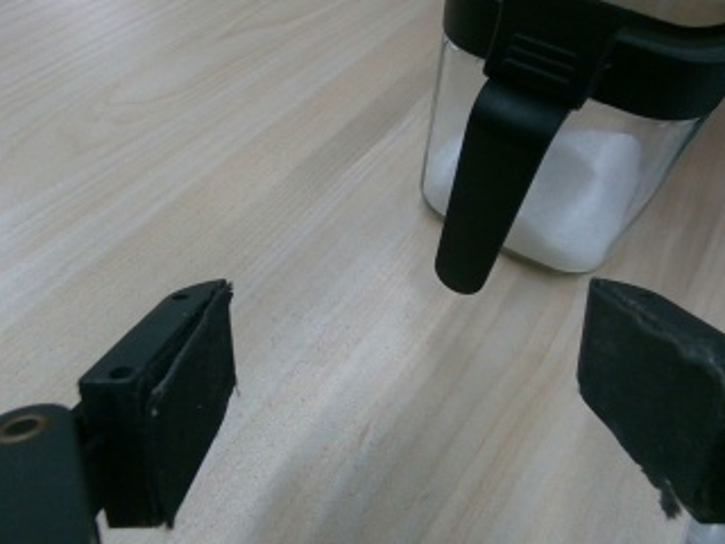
(1) Can you tell how far pixel [304, 438] is from the camera?
Solution: About 14 centimeters
(2) Can you tell how far pixel [166, 270] is from the camera?
Solution: About 17 centimeters
(3) Can you tell how far pixel [107, 134] is from the camera?
Solution: About 21 centimeters
(4) Can you tell how far pixel [458, 409] is from the camera?
Solution: About 14 centimeters
(5) Can you tell how far the jar located at [569, 193] is from the camera?
Solution: About 14 centimeters
(6) Can you tell how far pixel [442, 114] is from the camera?
Solution: About 15 centimeters
